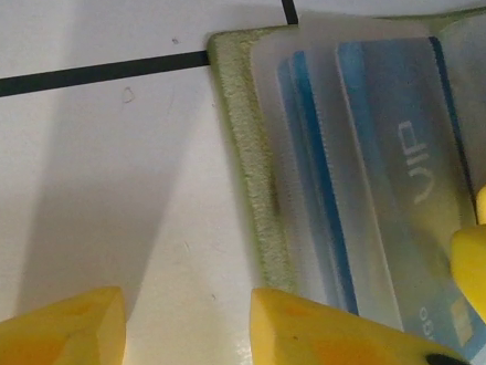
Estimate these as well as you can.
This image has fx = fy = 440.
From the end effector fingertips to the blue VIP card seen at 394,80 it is 3 inches.
